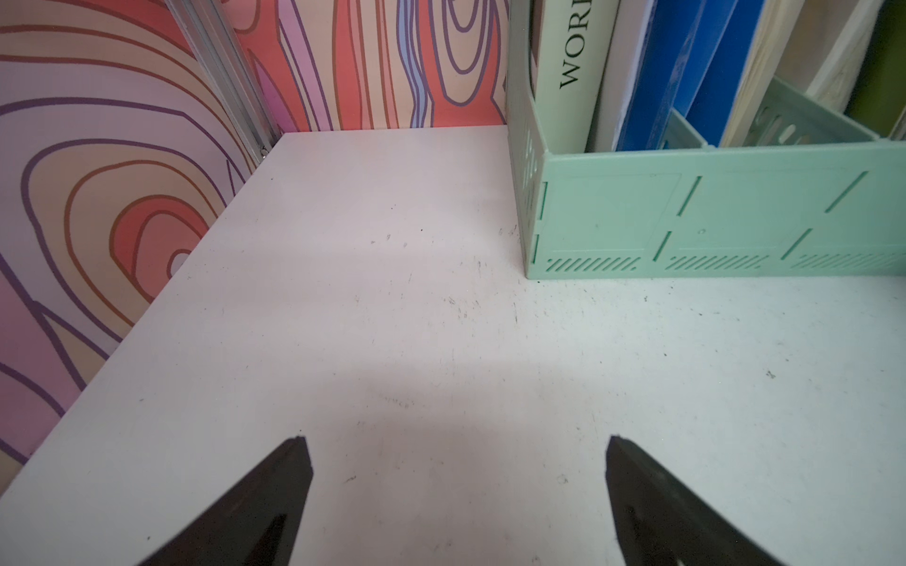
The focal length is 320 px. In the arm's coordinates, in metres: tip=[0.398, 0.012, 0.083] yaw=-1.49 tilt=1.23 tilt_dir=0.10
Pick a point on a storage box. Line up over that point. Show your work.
Storage box: at (788, 205)
Spot straight below the gripper: (464, 505)
Error right in the image ≈ 0.182 m
Error up in the image ≈ 0.115 m
Image right, in the arm's axes = (cos(yaw), sin(yaw)) = (cos(-1.49), sin(-1.49)) = (0.081, -0.997)
Image up, in the arm's axes = (-sin(yaw), cos(yaw)) = (0.997, 0.081)
Move = error right × image right + error up × image up = 0.182 × (0.081, -0.997) + 0.115 × (0.997, 0.081) = (0.129, -0.172) m
New position = tip + move = (0.398, 0.012) + (0.129, -0.172) = (0.527, -0.160) m
Length of the move = √(0.129² + (-0.172)²) = 0.215 m
Lined up before moving (within 0.02 m)? 0.215 ≥ 0.02, so no
